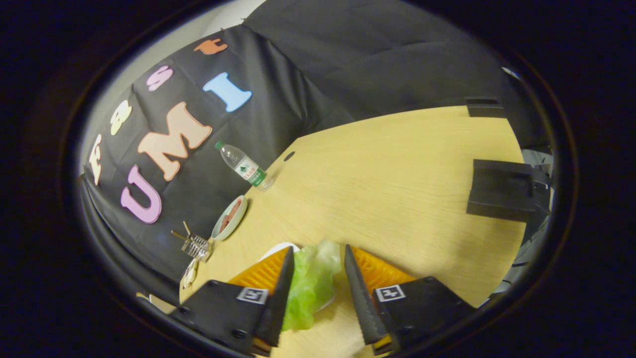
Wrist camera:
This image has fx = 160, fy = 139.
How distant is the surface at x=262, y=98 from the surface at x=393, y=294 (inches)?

Straight line: 40.4 in.

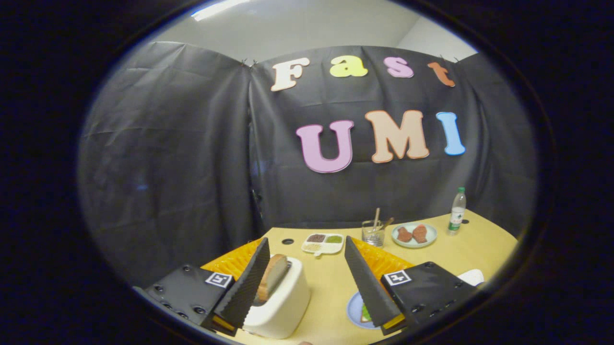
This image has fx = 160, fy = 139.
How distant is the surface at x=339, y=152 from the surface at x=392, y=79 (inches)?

Straight line: 28.9 in.

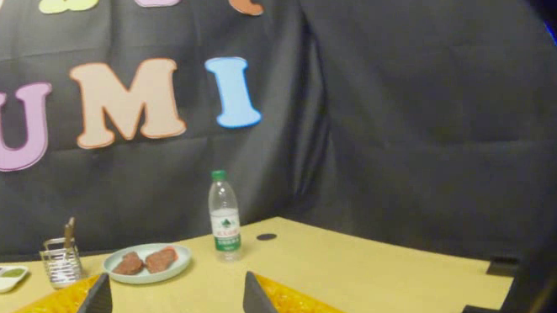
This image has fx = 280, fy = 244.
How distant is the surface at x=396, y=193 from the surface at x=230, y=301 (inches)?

Straight line: 34.2 in.

